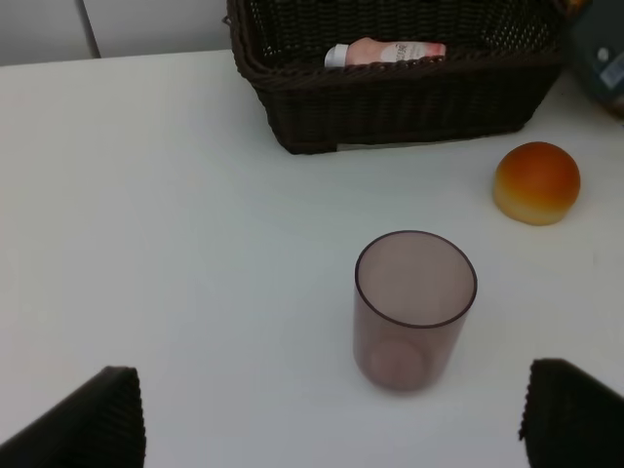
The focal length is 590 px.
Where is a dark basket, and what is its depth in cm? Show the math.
Location: (409, 103)
Endpoints: (243, 77), (558, 77)
Apparent span = 558 − 243 = 315 px
True span ≈ 25.4 cm
Distance from the camera = focal length × true span / apparent span = 590 × 25.4 / 315 = 47.6 cm
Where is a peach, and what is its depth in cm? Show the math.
Location: (536, 182)
Endpoints: (523, 223), (550, 143)
Apparent span = √((550 − 523)² + (223 − 143)²) = 84 px
True span ≈ 6.5 cm
Distance from the camera = focal length × true span / apparent span = 590 × 6.5 / 84 = 45.7 cm
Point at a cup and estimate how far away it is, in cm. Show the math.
Location: (414, 307)
Endpoints: (412, 391), (417, 232)
Apparent span = √((417 − 412)² + (391 − 232)²) = 159 px
True span ≈ 10.3 cm
Distance from the camera = focal length × true span / apparent span = 590 × 10.3 / 159 = 38.2 cm
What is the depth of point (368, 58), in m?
0.575
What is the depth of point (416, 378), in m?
0.368
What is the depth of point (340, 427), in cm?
37.6
